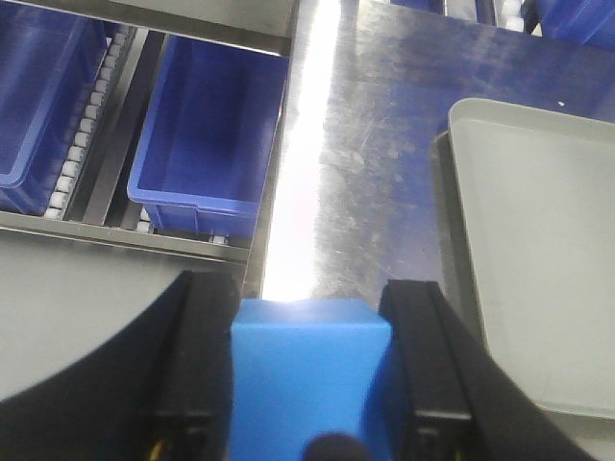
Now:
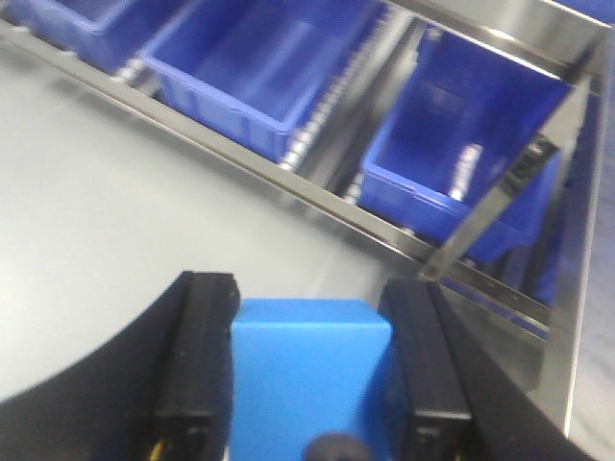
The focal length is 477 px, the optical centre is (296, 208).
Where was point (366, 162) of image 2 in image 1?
[128, 189]
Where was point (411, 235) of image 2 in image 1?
[224, 245]
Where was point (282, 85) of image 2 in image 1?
[17, 116]
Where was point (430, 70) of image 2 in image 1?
[194, 50]
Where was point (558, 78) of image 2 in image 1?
[275, 53]
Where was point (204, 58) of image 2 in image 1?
out of view
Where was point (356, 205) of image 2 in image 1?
[152, 232]
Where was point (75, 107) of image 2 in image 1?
out of view
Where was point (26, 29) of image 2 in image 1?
out of view
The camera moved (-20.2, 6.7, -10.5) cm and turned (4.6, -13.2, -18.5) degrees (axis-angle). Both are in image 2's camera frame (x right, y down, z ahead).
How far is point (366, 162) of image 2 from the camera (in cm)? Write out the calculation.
In image 1: (128, 189)
Lens distortion: small
With the camera's turn undone = (128, 189) rotated by (-4.6, 13.2, 18.5) degrees = (251, 194)
Shift in x = 251 - 366 = -115 px
Pixels from centre = 251 - 296 = -45 px
Depth = (focal length * move right - pixels from centre * move ahead) / shift = (477 * (-20.2) - (-45) * (-10.5)) / (-115) = (-9635.4 - 472.5) / (-115) = -10107.9 / (-115) = 87.9 cm
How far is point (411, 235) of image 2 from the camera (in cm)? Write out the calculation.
In image 1: (224, 245)
Lens distortion: small
With the camera's turn undone = (224, 245) rotated by (-4.6, 13.2, 18.5) degrees = (318, 276)
Shift in x = 318 - 411 = -93 px
Pixels from centre = 318 - 296 = 22 px
Depth = (focal length * move right - pixels from centre * move ahead) / shift = (477 * (-20.2) - 22 * (-10.5)) / (-93) = (-9635.4 - (-231)) / (-93) = -9404.4 / (-93) = 101.1 cm
